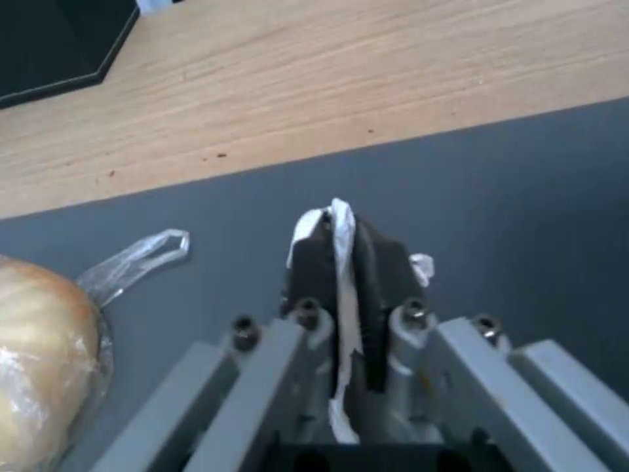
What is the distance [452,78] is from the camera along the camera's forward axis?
0.721 ft

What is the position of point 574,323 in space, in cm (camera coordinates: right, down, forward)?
(10.8, 2.8, 13.1)

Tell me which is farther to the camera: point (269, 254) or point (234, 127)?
point (234, 127)

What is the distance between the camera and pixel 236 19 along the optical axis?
0.331 meters

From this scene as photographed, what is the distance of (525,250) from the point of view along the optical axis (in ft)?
0.492

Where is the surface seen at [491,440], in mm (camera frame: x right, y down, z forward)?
(34, 30, 62)

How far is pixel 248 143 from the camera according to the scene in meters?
0.231

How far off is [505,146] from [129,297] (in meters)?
0.226

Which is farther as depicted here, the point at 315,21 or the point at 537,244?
the point at 315,21

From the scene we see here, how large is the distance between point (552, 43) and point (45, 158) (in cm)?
40.5

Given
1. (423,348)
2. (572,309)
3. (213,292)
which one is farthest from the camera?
(213,292)

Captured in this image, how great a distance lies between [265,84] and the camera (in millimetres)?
262

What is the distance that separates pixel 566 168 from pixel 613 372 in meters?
0.082

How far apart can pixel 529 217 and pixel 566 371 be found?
0.356 feet

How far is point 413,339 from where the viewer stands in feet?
0.281

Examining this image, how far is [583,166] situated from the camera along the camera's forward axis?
0.542 feet

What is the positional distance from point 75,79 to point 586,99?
428 mm

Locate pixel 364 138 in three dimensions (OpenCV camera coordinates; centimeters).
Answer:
(3.2, -4.7, 20.9)

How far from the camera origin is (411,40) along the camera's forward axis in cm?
25.1

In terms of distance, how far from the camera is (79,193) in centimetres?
24.1

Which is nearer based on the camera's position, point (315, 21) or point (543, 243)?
point (543, 243)

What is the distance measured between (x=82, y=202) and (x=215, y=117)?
0.109 m

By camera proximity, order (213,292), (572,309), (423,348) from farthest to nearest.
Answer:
(213,292)
(572,309)
(423,348)
